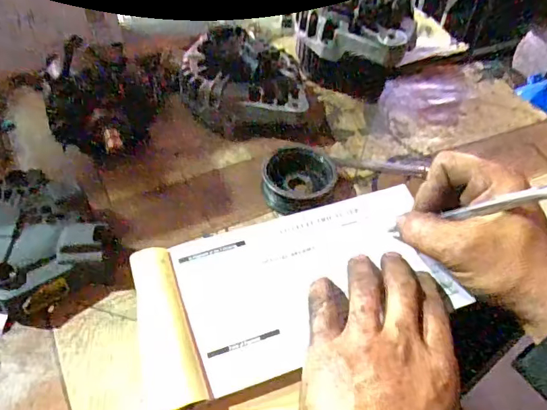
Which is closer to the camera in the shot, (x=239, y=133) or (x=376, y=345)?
(x=376, y=345)

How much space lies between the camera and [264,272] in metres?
0.335

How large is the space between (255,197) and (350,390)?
0.187 m

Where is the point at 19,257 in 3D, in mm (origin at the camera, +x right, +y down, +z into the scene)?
(-169, 35, 301)

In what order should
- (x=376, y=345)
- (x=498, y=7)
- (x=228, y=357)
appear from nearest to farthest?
(x=376, y=345) → (x=228, y=357) → (x=498, y=7)

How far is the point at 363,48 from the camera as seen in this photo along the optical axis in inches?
16.92

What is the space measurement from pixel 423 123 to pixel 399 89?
0.059m

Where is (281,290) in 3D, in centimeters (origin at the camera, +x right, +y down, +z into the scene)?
(0.6, 6.1, 32.9)

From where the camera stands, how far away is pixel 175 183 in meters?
0.404

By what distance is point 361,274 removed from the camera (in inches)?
12.02

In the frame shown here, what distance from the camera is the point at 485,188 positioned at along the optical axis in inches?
12.04

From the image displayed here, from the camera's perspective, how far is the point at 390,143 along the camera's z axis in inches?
17.81

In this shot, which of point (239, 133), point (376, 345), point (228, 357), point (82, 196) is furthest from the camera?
point (239, 133)

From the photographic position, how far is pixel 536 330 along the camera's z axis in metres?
0.297

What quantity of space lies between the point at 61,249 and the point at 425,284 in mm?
256

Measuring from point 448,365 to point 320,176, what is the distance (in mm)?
185

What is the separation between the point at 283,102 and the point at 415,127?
0.481 ft

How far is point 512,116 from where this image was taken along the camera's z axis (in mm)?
504

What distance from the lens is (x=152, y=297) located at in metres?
0.305

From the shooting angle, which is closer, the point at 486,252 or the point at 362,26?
the point at 486,252

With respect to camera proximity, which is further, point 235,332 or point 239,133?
point 239,133

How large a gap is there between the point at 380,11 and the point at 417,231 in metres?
0.246

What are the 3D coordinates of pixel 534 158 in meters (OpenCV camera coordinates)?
(0.261, -0.046, 0.463)
